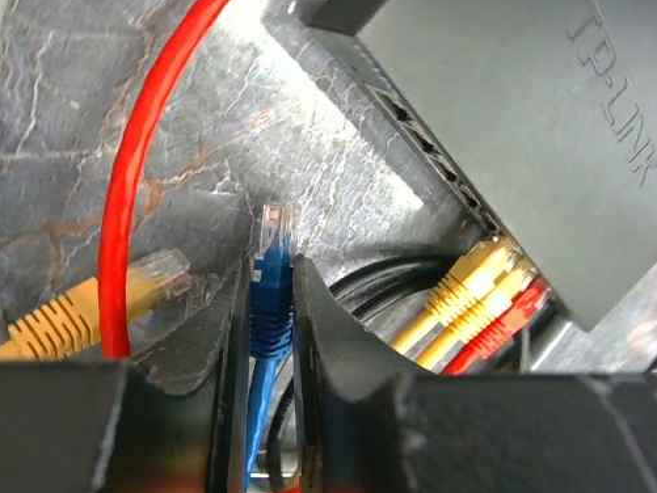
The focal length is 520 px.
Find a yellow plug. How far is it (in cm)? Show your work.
Pixel: (470, 279)
Opposite edges: (439, 282), (466, 309)
Size in pixels = sqrt((466 - 439)^2 + (309 - 282)^2) = 38 px
Actual size ≈ 1.3 cm
Distance = focal length * actual size / size in pixels = 520 * 1.3 / 38 = 17.8 cm
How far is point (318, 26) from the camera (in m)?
0.127
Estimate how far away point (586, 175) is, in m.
0.156
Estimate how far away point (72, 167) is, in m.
0.124
